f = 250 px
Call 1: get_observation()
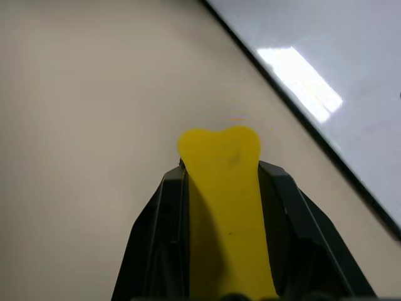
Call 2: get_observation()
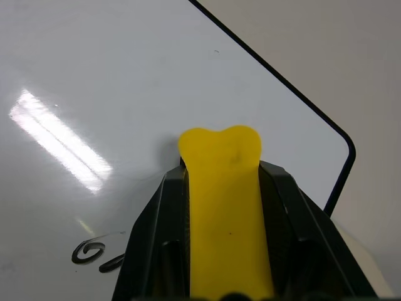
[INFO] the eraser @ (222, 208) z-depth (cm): 8.6
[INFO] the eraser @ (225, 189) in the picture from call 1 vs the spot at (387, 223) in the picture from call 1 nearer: eraser @ (225, 189) in the picture from call 1
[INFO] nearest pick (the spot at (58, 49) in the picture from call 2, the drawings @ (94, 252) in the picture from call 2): drawings @ (94, 252) in the picture from call 2
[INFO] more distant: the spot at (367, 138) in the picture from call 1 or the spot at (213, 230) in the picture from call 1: spot at (367, 138) in the picture from call 1
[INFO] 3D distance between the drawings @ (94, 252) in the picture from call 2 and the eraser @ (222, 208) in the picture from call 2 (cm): 4.7
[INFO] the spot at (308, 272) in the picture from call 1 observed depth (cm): 6.3
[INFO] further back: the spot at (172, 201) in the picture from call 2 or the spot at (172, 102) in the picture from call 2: spot at (172, 102) in the picture from call 2
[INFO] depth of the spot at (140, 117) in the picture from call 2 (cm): 11.1
